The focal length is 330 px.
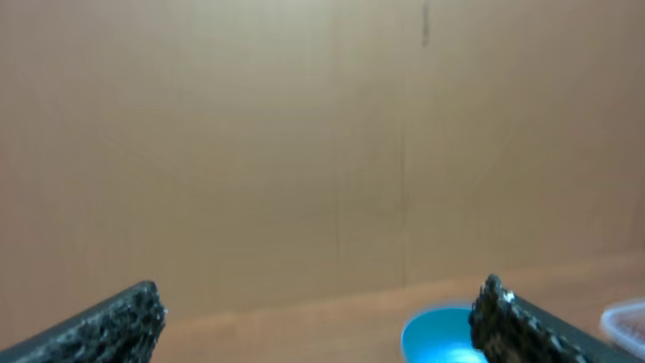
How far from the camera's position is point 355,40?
0.622 m

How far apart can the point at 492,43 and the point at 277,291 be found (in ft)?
2.218

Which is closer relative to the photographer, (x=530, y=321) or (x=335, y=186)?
(x=530, y=321)

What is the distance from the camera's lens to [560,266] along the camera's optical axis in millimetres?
764

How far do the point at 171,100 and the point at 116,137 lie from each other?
11.6 cm

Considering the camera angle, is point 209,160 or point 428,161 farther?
point 428,161

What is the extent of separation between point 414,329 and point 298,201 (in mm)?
323

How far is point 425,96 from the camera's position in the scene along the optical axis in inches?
26.35

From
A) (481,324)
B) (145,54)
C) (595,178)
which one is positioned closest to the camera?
(481,324)

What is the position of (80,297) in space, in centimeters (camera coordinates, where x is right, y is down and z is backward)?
(-45.2, 21.6, -61.2)

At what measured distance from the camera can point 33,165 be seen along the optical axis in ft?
1.839

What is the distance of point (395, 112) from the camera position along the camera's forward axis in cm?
66.4

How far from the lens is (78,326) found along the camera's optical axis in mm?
66

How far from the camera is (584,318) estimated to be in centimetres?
57.2

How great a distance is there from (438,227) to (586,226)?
40.7 cm

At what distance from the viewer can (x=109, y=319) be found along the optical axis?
73 millimetres

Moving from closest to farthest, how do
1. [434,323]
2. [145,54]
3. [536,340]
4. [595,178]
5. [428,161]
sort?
[536,340] < [434,323] < [145,54] < [428,161] < [595,178]

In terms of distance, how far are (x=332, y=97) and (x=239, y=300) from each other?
446 mm

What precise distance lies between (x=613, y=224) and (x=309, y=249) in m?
0.774

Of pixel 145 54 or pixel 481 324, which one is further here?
pixel 145 54

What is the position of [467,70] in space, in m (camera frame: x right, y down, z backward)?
(0.299, -0.228, -0.676)

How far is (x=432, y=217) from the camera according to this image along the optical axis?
0.721m

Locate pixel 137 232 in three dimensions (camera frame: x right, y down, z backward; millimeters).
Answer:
(-344, 94, -611)
